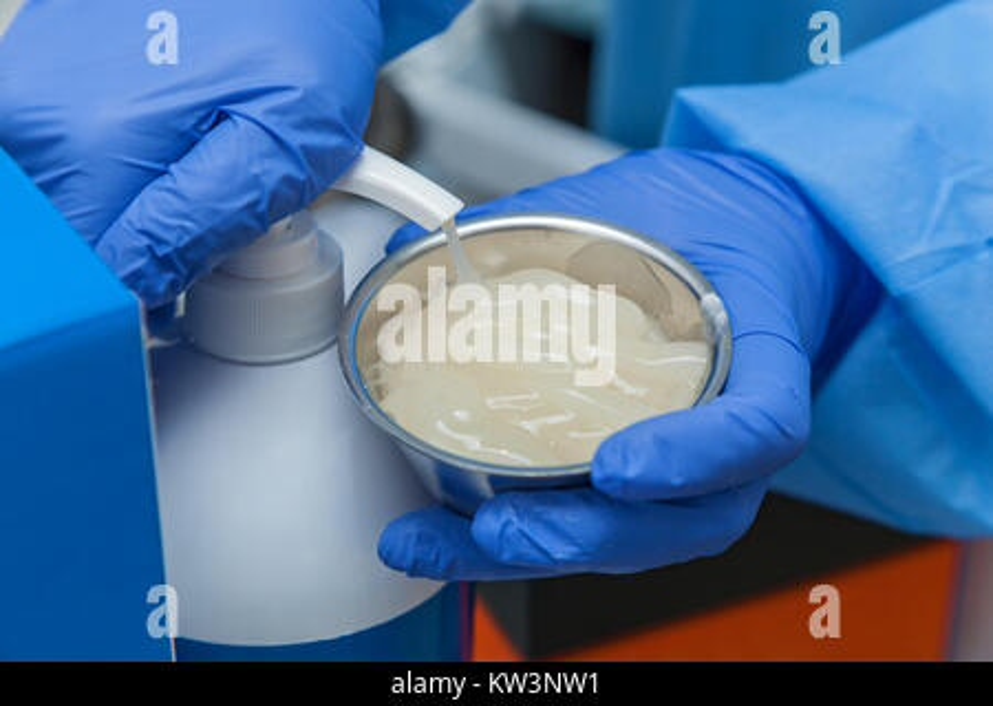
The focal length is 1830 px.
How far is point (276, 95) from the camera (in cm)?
48.8
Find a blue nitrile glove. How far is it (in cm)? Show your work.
Location: (693, 446)
Edge pixels: (539, 574), (795, 195)
Size in pixels = √((795 - 539)² + (574 - 195)²) = 457 px
Actual size ≈ 12.6 cm
Depth = focal length × actual size / size in pixels = 1830 × 12.6 / 457 = 50.5 cm
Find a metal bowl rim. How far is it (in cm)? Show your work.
Location: (524, 223)
Edge pixels: (338, 356), (713, 290)
Size in pixels = √((713 - 338)² + (356 - 290)²) = 381 px
Actual size ≈ 10.4 cm
Depth = focal length × actual size / size in pixels = 1830 × 10.4 / 381 = 50.0 cm
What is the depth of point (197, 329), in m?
0.50
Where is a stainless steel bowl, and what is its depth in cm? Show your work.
Location: (532, 250)
Edge pixels: (356, 396), (687, 263)
Size in pixels = √((687 - 356)² + (396 - 263)²) = 357 px
Actual size ≈ 9.9 cm
Depth = focal length × actual size / size in pixels = 1830 × 9.9 / 357 = 50.7 cm
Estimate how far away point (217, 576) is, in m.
0.49
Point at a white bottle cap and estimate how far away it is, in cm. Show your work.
Location: (270, 296)
Edge pixels: (195, 345), (340, 252)
Size in pixels = √((340 - 195)² + (345 - 252)²) = 172 px
Actual size ≈ 4.7 cm
Depth = focal length × actual size / size in pixels = 1830 × 4.7 / 172 = 50.0 cm
